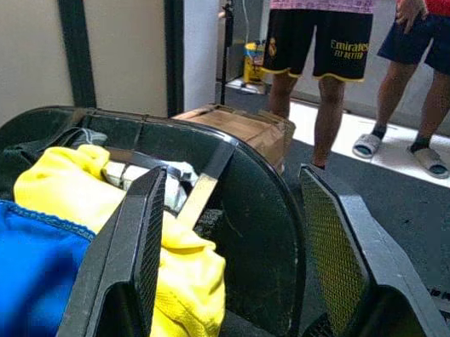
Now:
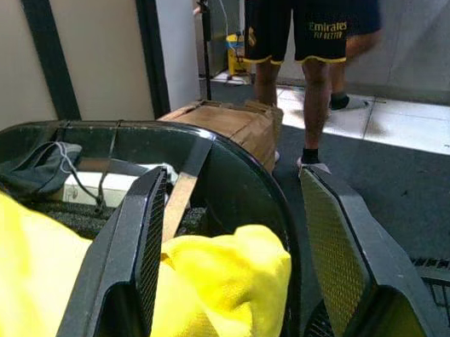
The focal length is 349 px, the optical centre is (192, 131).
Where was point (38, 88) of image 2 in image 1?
[60, 73]
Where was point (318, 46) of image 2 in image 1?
[337, 64]
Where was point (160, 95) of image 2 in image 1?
[176, 94]
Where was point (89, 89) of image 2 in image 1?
[109, 80]
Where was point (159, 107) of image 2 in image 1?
[174, 106]
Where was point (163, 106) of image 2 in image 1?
[177, 106]
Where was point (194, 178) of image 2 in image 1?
[214, 180]
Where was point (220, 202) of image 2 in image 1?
[235, 207]
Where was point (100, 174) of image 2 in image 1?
[122, 165]
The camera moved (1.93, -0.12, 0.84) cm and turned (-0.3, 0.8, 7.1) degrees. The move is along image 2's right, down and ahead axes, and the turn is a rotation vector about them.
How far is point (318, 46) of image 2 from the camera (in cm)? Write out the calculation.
Match in image 1: (337, 64)
Lens distortion: small
Without the rotation = (337, 64) rotated by (0.3, -0.8, -7.1) degrees = (322, 45)
Shift in x = 322 - 318 = 4 px, too small to triangulate
Depth by eye ≈ 109.1 cm
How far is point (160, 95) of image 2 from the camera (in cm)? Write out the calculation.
Match in image 1: (176, 94)
Lens distortion: small
Without the rotation = (176, 94) rotated by (0.3, -0.8, -7.1) degrees = (167, 95)
Shift in x = 167 - 160 = 7 px, too small to triangulate
Depth by eye ≈ 108.2 cm
